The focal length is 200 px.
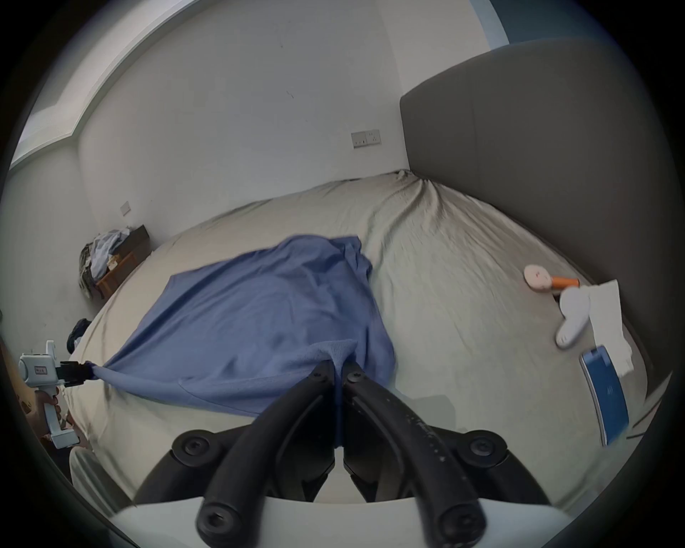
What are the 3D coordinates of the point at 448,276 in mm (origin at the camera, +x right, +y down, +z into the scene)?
(187, 4, 329)

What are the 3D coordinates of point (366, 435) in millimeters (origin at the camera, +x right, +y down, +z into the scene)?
(9, 65, 65)

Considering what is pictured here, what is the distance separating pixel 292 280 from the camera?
0.37 m

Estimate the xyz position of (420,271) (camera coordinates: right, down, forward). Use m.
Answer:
(0.143, -0.006, 0.358)

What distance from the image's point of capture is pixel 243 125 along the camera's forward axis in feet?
3.10

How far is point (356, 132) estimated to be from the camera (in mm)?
1047

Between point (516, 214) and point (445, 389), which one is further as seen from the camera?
point (516, 214)

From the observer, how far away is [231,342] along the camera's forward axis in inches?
10.98

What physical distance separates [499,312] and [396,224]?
14.24 inches

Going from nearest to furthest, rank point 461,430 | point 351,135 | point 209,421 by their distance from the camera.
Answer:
point 461,430 → point 209,421 → point 351,135

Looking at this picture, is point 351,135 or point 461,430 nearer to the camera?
point 461,430

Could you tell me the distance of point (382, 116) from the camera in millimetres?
984

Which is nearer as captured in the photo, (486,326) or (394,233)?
(486,326)

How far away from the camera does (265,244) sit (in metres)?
0.60

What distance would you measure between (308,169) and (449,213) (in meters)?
0.97

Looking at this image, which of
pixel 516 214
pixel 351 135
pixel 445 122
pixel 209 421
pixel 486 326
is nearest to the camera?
pixel 209 421

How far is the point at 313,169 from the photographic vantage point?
1171mm

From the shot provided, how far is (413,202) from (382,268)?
1.273ft

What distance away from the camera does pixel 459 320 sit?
253mm

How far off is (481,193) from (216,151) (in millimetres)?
1498

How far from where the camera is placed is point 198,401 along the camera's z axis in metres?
0.19

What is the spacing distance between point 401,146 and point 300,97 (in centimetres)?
70.0
